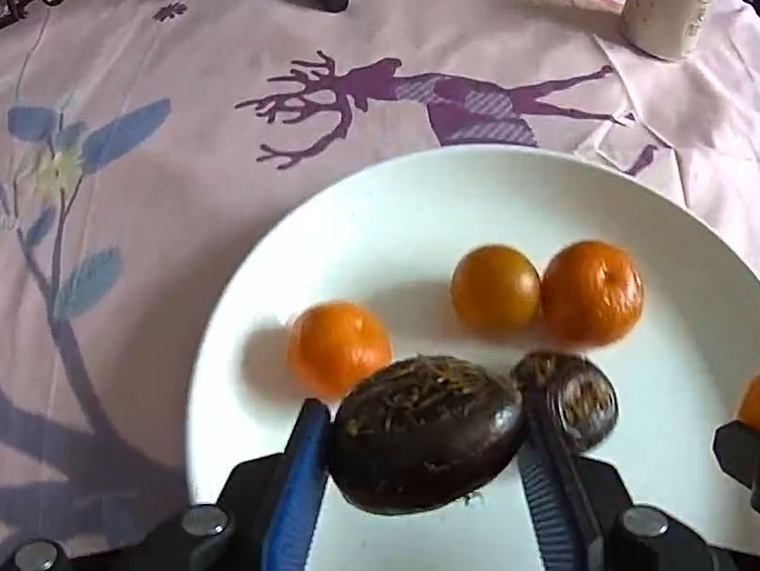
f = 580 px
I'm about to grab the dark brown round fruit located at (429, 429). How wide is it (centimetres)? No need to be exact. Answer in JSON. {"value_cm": 4}
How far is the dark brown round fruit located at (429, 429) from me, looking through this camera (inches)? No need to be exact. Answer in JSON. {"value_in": 4}
